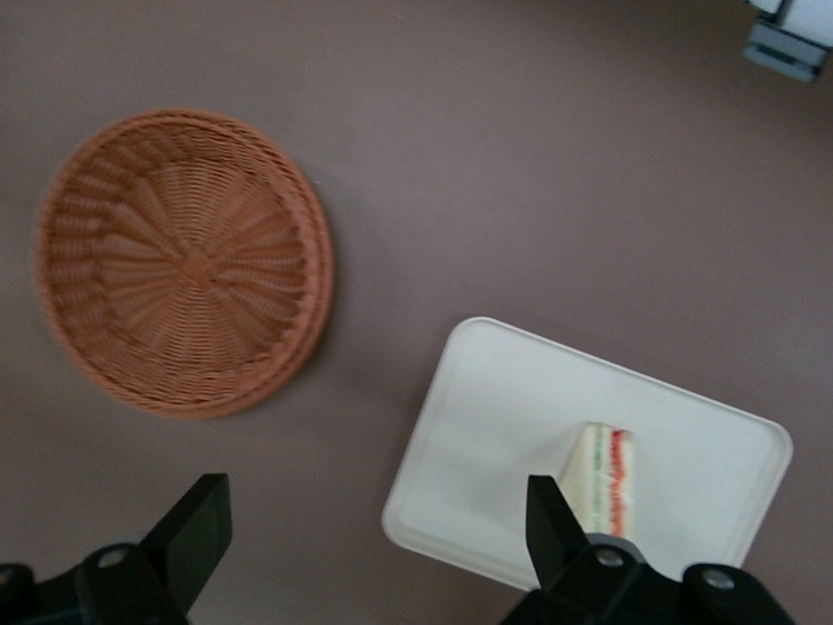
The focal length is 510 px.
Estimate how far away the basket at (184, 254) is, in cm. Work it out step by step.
Actual span ~ 29.0 cm
Edge pixels: (184, 110), (184, 417)
Apparent span = 417 - 110 = 307 px
Depth = focal length * actual span / apparent span = 510 * 29.0 / 307 = 48.2 cm
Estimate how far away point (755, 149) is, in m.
0.50
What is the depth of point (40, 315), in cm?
54.1
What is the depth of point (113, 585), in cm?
9.5
